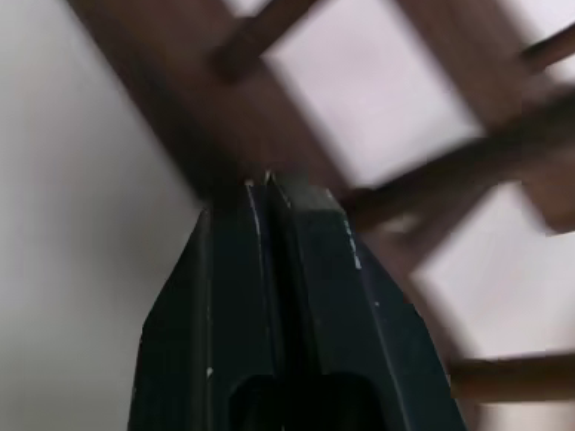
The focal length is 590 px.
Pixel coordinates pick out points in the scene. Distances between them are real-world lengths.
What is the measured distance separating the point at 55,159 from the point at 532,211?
13.7 centimetres

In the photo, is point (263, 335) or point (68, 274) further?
point (68, 274)

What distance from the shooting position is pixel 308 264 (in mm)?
69

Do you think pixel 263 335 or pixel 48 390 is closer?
pixel 263 335

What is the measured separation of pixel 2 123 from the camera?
4.75 inches

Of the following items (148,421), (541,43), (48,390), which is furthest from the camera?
(541,43)

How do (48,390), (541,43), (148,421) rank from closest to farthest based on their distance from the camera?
(148,421), (48,390), (541,43)

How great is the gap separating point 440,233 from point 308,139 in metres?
0.05

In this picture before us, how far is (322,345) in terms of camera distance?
0.06 metres

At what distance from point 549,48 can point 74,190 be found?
0.14 meters

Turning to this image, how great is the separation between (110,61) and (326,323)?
0.333ft

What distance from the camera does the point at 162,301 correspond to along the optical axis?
6.7 cm

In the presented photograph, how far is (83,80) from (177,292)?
88 millimetres

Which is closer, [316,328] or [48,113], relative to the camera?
[316,328]

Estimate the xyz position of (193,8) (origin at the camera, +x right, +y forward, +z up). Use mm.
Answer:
(-21, 129, 48)

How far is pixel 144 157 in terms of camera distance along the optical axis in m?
0.14

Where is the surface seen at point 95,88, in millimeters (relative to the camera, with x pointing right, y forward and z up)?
(-47, 137, 31)

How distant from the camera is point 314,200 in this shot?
0.08m

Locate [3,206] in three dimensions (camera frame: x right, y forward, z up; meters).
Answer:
(-0.060, 0.117, 0.002)

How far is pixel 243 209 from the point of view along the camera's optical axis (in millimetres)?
78

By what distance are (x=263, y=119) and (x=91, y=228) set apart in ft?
0.15

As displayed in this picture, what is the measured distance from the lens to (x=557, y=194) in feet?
0.55

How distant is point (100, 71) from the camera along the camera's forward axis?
0.14 m
